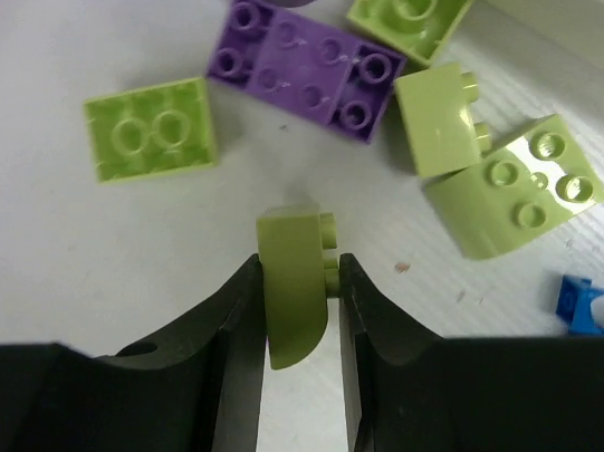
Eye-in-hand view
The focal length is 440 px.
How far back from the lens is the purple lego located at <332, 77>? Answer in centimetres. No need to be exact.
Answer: 15cm
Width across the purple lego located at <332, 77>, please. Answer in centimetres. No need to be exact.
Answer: 3cm
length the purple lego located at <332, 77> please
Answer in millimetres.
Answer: 62mm
